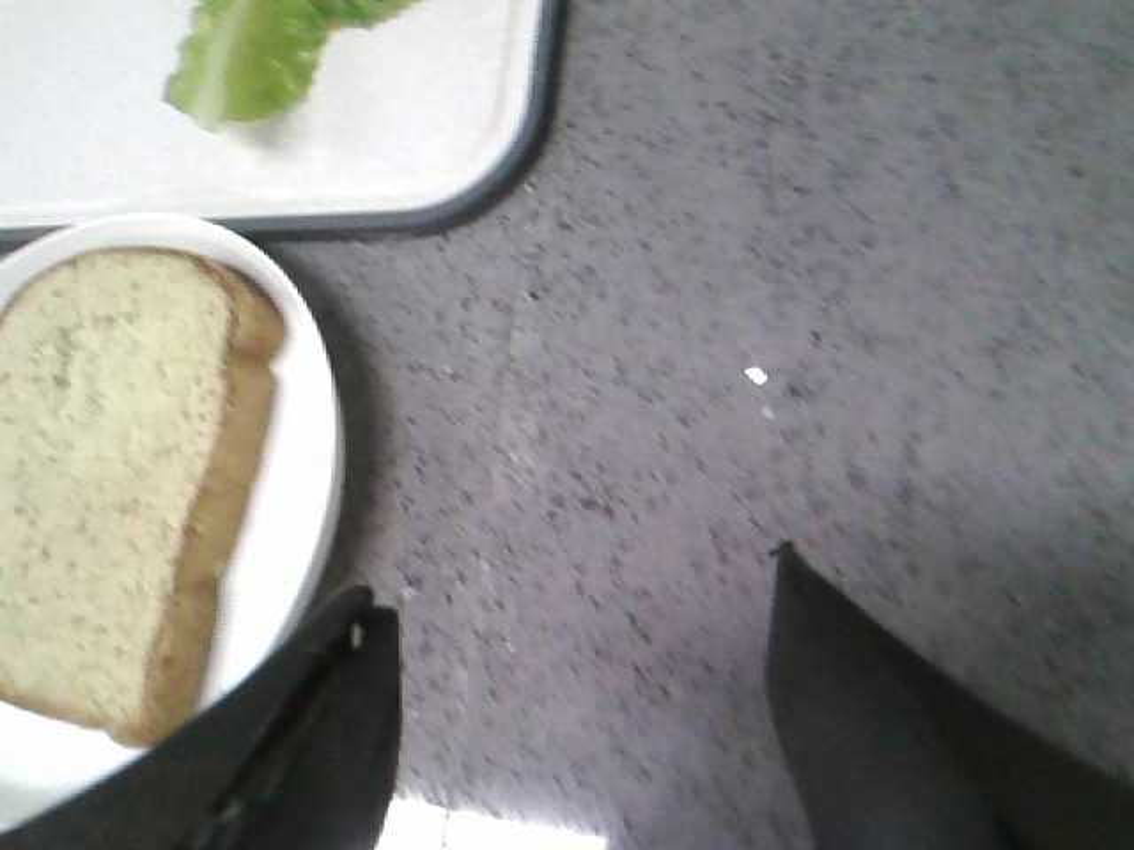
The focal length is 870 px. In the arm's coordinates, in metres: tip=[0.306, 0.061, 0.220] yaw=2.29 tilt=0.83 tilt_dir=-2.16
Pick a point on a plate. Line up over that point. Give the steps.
Plate: at (48, 757)
Spot straight below the gripper: (708, 718)
Error right in the picture ≈ -0.183 m
Error up in the picture ≈ -0.003 m
Picture right, in the arm's axes = (cos(yaw), sin(yaw)) = (cos(2.29), sin(2.29)) = (-0.659, 0.752)
Picture up, in the arm's axes = (-sin(yaw), cos(yaw)) = (-0.752, -0.659)
Move = error right × picture right + error up × picture up = -0.183 × (-0.659, 0.752) + (-0.003) × (-0.752, -0.659) = (0.123, -0.136) m
New position = tip + move = (0.306, 0.061) + (0.123, -0.136) = (0.429, -0.075) m
Length of the move = √(0.123² + (-0.136)²) = 0.183 m
Lined up before moving (within 0.02 m)? 0.183 ≥ 0.02, so no
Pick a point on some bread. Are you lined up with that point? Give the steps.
Bread: at (139, 388)
Spot straight below the gripper: (708, 718)
Error right in the picture ≈ -0.155 m
Error up in the picture ≈ 0.096 m
Picture right, in the arm's axes = (cos(yaw), sin(yaw)) = (cos(2.29), sin(2.29)) = (-0.659, 0.752)
Picture up, in the arm's axes = (-sin(yaw), cos(yaw)) = (-0.752, -0.659)
Move = error right × picture right + error up × picture up = -0.155 × (-0.659, 0.752) + 0.096 × (-0.752, -0.659) = (0.030, -0.180) m
New position = tip + move = (0.306, 0.061) + (0.030, -0.180) = (0.336, -0.119) m
Length of the move = √(0.030² + (-0.180)²) = 0.182 m
Lined up (within 0.02 m)? 0.182 ≥ 0.02, so no
